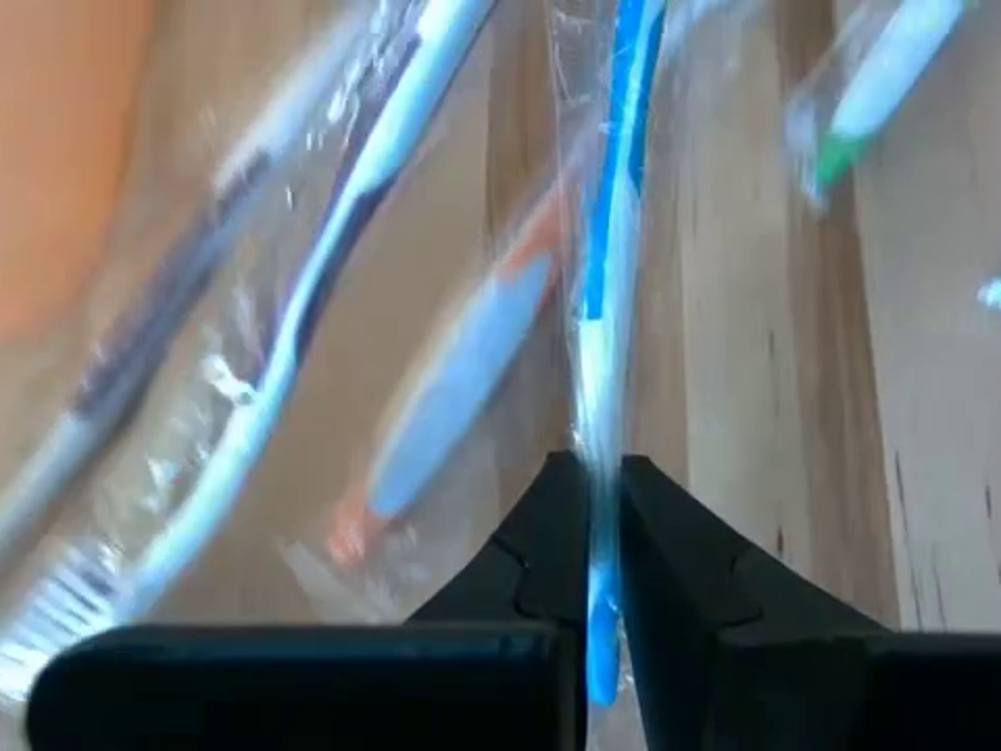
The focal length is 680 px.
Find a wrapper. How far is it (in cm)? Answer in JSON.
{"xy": [849, 97], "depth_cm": 16.2}
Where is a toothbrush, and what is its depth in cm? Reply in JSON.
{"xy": [99, 591], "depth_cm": 11.3}
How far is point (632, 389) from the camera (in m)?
0.140
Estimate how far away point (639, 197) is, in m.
0.149
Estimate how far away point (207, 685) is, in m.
0.035
